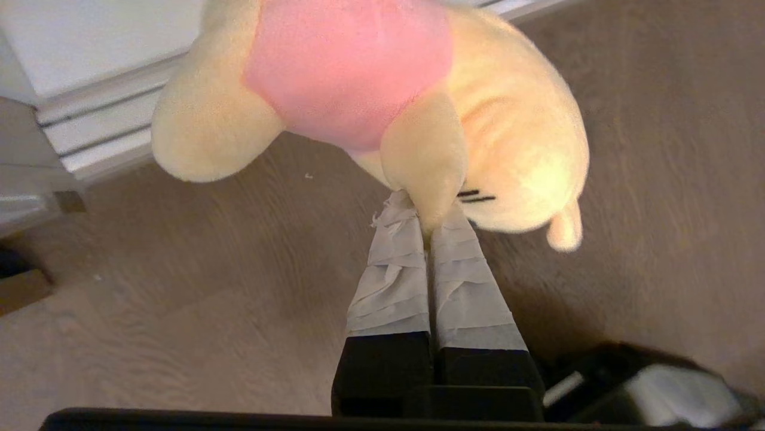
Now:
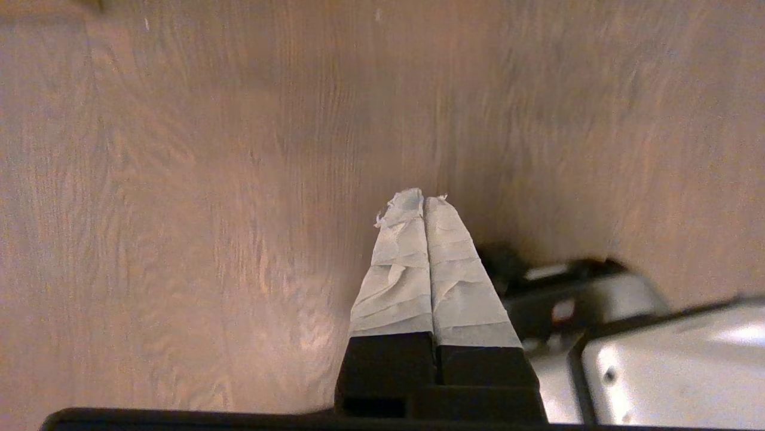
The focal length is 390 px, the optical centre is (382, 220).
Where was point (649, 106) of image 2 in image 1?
[616, 132]
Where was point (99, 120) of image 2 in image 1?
[91, 386]
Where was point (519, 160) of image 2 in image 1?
[504, 244]
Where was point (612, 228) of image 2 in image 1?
[628, 264]
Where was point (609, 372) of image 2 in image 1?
out of view
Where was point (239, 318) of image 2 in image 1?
out of view
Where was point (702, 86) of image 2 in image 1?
[662, 89]
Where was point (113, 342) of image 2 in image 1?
out of view
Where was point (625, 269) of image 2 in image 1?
[651, 360]
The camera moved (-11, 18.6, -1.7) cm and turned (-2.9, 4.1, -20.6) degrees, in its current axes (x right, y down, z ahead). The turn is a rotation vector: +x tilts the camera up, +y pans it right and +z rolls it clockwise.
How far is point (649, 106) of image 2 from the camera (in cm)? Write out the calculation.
In image 1: (616, 132)
Lens distortion: small
Without the rotation = (616, 132) rotated by (2.9, -4.1, 20.6) degrees = (600, 196)
Shift in y = 196 − 106 = 90 px
Pixels from centre = 196 − 220 = -24 px
Depth = (focal length × move down − pixels from centre × move ahead) / shift = (390 × 18.6 − (-24) × (-1.7)) / 90 = (7254 − 40.8) / 90 = 7213.2 / 90 = 80.1 cm
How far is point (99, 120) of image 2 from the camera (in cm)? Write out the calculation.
In image 1: (91, 386)
Lens distortion: small
Without the rotation = (91, 386) rotated by (2.9, -4.1, 20.6) degrees = (10, 251)
Shift in y = 251 − 120 = 131 px
Pixels from centre = 251 − 220 = 31 px
Depth = (focal length × move down − pixels from centre × move ahead) / shift = (390 × 18.6 − 31 × (-1.7)) / 131 = (7254 − (-52.7)) / 131 = 7306.7 / 131 = 55.8 cm
